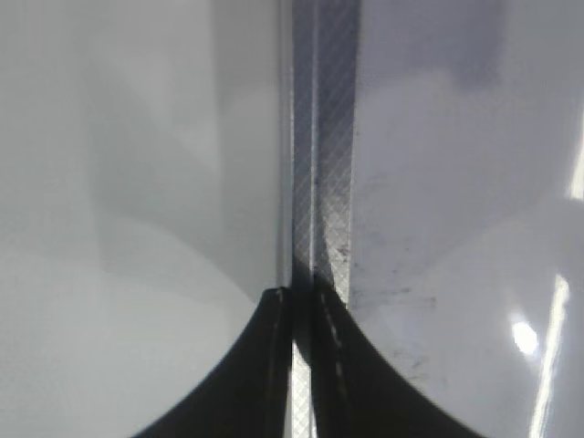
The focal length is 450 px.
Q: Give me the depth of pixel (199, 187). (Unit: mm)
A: Maybe 114 millimeters.
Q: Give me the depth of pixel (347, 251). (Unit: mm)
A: Maybe 120 millimeters.
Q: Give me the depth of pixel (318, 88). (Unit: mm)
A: Maybe 107 millimeters.
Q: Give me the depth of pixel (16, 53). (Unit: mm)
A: Maybe 99 millimeters.
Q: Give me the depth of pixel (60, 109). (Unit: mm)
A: Maybe 104 millimeters.
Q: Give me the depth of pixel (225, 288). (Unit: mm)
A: Maybe 124 millimeters.
